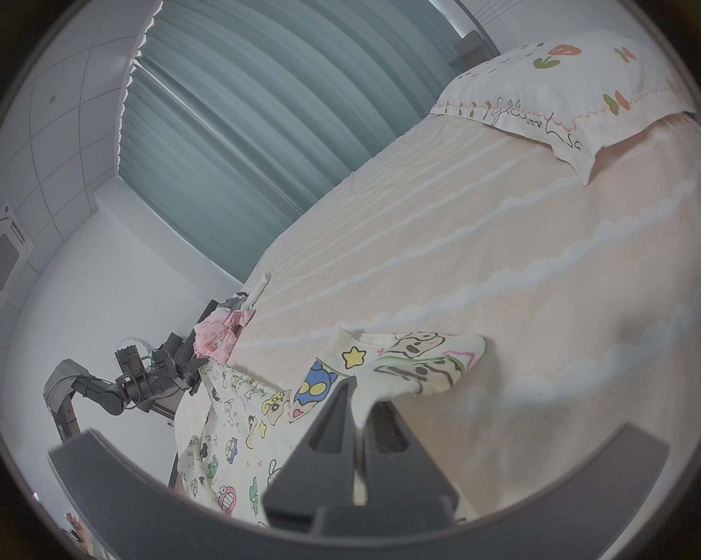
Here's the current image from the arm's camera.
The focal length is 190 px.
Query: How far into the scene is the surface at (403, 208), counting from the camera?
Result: Estimated at 11.5 inches.
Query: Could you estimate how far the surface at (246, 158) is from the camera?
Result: Close to 49.9 inches.
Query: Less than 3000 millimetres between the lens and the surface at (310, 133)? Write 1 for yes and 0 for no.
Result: 1
